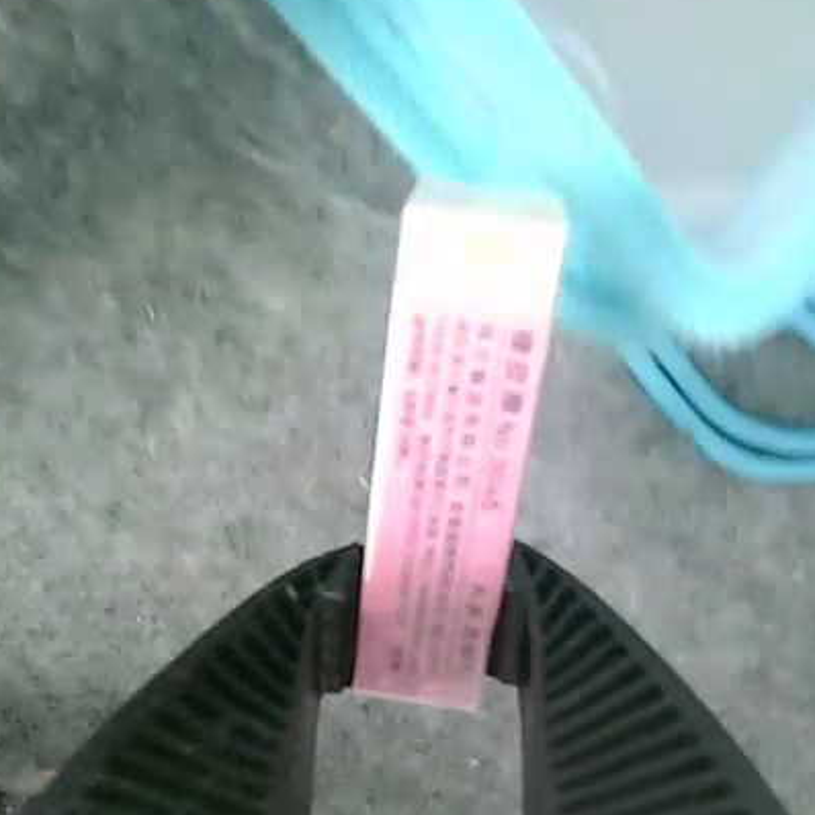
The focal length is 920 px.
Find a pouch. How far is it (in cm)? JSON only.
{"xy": [732, 123], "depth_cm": 20.8}
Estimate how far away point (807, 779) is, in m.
0.255
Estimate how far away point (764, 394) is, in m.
0.224
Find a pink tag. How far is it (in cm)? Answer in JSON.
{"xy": [461, 408], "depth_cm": 11.3}
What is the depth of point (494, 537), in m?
0.121
